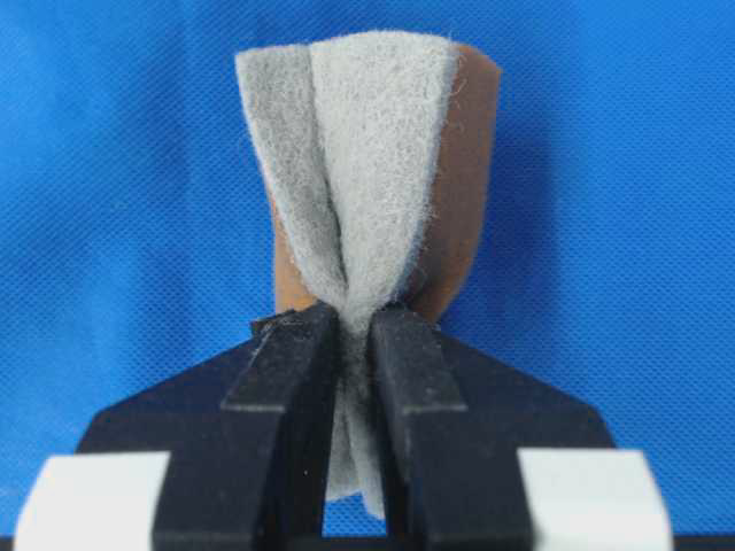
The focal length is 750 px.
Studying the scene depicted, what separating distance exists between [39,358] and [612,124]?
0.544ft

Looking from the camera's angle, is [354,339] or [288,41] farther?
[288,41]

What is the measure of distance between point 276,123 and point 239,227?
51 mm

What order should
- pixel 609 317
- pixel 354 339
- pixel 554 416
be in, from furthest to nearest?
pixel 609 317 → pixel 354 339 → pixel 554 416

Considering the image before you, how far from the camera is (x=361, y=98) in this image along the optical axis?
0.507ft

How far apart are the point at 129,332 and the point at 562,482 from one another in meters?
0.155

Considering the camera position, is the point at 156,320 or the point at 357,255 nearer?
the point at 357,255

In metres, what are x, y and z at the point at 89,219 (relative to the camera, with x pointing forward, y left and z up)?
(0.209, 0.077, 0.019)

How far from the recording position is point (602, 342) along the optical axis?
18.8 centimetres

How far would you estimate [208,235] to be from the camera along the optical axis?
20.3 cm

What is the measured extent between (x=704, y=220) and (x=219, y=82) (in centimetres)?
13.6

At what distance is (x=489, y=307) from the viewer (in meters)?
0.191

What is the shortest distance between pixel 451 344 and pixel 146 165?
13.0cm

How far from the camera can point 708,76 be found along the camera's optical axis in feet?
0.638

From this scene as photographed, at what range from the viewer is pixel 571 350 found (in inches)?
7.41

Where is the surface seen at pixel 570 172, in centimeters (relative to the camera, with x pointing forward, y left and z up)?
(19.3, -5.4, 3.0)

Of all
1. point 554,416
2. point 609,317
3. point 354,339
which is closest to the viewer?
point 554,416

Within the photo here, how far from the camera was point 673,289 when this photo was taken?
0.188 meters

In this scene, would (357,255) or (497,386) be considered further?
(357,255)

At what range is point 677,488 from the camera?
0.183 meters

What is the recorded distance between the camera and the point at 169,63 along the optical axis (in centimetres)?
21.4

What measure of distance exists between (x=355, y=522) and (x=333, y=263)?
0.075 meters

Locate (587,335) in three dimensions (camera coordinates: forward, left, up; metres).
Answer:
(0.188, -0.057, -0.012)
